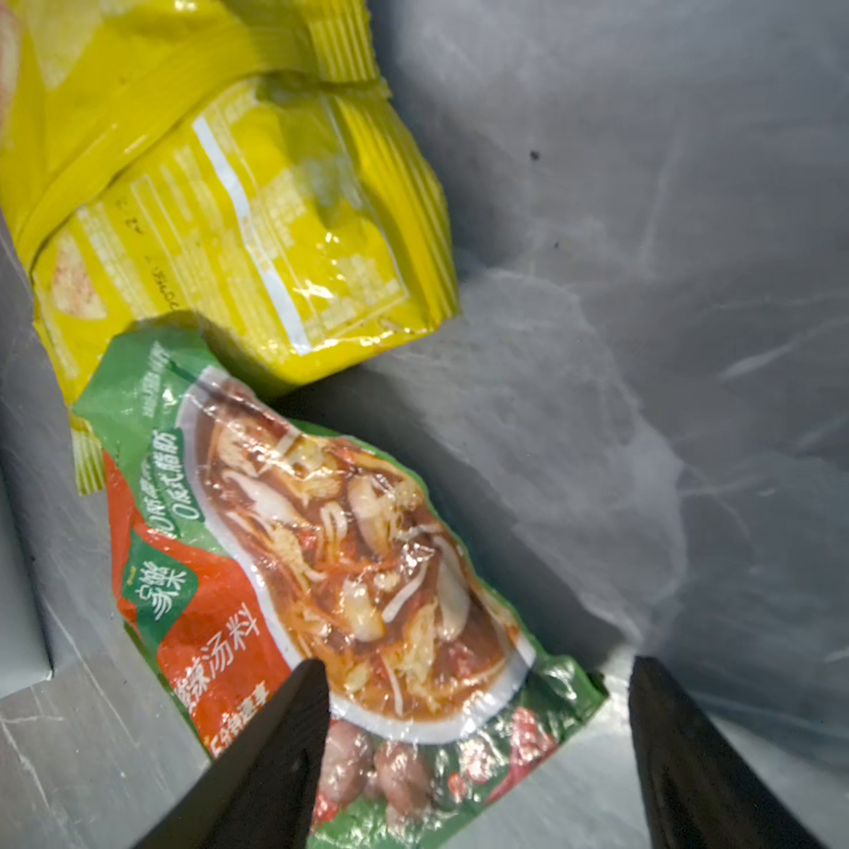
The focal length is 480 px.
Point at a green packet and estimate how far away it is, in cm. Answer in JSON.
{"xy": [288, 552], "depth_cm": 10.9}
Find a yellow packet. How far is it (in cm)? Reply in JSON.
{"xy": [217, 187], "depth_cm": 9.9}
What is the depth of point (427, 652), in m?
0.10
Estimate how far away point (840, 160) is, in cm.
7.7
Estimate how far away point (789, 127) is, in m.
0.08
